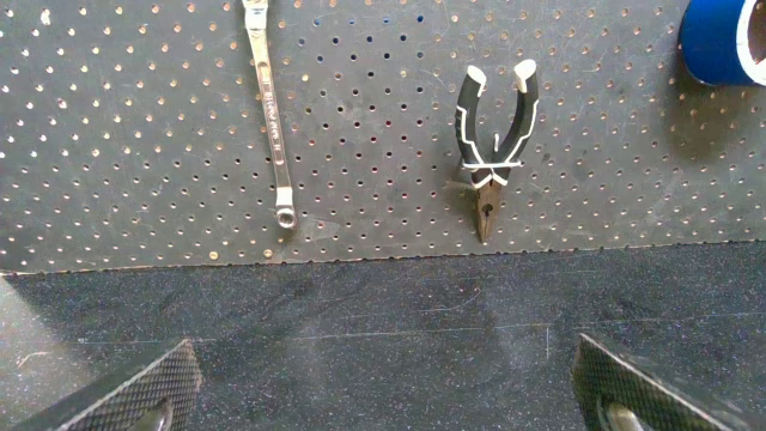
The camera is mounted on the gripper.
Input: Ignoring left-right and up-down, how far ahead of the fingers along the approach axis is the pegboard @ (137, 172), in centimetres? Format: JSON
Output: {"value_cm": 23.1}
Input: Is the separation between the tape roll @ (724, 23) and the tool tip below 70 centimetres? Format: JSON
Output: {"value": true}
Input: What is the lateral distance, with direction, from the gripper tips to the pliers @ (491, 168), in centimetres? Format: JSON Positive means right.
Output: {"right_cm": 7.7}
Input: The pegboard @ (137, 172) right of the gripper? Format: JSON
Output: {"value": false}
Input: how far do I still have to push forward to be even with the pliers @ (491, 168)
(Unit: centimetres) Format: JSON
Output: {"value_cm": 22.4}
